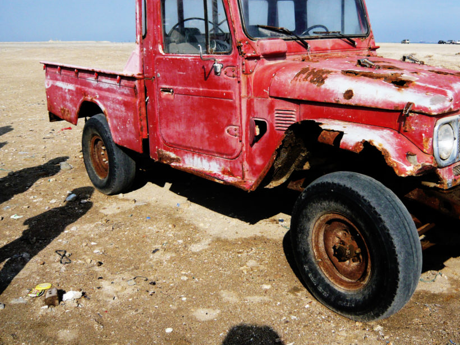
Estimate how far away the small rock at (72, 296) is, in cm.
278.9
